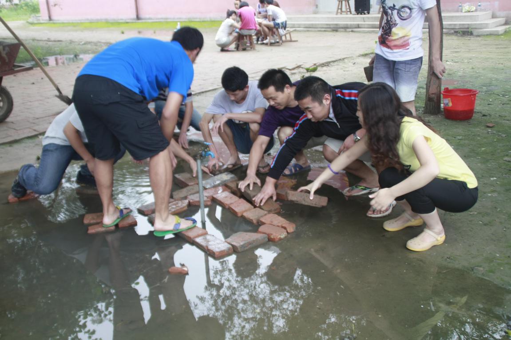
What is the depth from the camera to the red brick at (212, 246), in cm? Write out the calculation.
Edges: (192, 239), (233, 251)
Actual size across the view ≈ 29.5 cm
Size in pixels = √((233 − 192)² + (251 − 239)²) = 43 px
Focal length ≈ 440 px
Depth = focal length × actual size ÷ size in pixels = 440 × 29.5 ÷ 43 = 301.9 cm
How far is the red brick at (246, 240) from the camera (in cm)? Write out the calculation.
Edges: (231, 246), (266, 234)
Actual size across the view ≈ 25.8 cm
Size in pixels = √((266 − 231)² + (246 − 234)²) = 37 px
Depth = focal length × actual size ÷ size in pixels = 440 × 25.8 ÷ 37 = 306.8 cm
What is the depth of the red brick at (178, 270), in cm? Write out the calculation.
Edges: (168, 270), (188, 270)
Actual size across the view ≈ 13.1 cm
Size in pixels = 188 − 168 = 20 px
Depth = focal length × actual size ÷ size in pixels = 440 × 13.1 ÷ 20 = 288.2 cm
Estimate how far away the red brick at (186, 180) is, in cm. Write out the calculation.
Edges: (174, 181), (196, 177)
Actual size across the view ≈ 21.5 cm
Size in pixels = √((196 − 174)² + (181 − 177)²) = 22 px
Depth = focal length × actual size ÷ size in pixels = 440 × 21.5 ÷ 22 = 430.0 cm
